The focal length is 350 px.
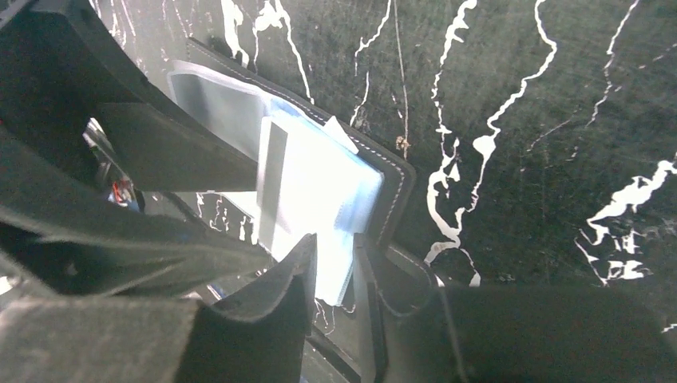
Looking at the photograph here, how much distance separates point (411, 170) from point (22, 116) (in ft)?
0.460

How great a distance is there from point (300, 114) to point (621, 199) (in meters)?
0.122

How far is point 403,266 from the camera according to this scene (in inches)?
6.30

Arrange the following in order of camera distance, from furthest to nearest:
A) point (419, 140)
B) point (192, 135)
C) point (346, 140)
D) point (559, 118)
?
point (192, 135) → point (346, 140) → point (419, 140) → point (559, 118)

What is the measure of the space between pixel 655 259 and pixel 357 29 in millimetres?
117

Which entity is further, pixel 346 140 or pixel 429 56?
pixel 346 140

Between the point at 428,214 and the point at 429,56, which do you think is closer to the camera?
the point at 429,56

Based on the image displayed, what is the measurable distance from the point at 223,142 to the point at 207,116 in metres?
0.042

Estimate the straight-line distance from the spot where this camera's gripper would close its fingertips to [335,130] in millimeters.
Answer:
47

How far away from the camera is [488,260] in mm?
128

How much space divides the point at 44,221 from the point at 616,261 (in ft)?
0.542

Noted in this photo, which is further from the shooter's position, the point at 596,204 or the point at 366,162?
the point at 366,162

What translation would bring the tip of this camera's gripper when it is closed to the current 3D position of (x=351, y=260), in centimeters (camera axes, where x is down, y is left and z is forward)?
(1.3, -0.8, 1.8)

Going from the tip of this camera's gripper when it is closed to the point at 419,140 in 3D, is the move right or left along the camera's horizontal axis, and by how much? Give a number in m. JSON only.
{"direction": "right", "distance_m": 0.032}

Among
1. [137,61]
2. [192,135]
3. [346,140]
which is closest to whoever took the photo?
[346,140]

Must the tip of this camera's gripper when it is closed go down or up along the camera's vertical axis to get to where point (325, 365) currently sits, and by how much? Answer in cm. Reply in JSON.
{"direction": "down", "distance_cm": 11.4}

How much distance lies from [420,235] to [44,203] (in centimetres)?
13.0

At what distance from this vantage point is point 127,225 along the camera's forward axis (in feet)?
0.401

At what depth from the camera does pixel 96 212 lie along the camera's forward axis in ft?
0.375

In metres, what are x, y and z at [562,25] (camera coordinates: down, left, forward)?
(-0.043, -0.056, 0.086)

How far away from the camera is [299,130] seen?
15.5 centimetres

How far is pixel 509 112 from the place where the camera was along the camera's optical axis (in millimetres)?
103

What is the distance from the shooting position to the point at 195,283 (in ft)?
0.538

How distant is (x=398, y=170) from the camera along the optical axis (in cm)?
13.7

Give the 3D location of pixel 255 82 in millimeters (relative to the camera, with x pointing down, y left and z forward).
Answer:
(-58, 43, 177)

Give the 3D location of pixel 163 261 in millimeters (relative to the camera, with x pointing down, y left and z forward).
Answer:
(28, 73, 144)

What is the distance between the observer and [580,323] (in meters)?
0.031
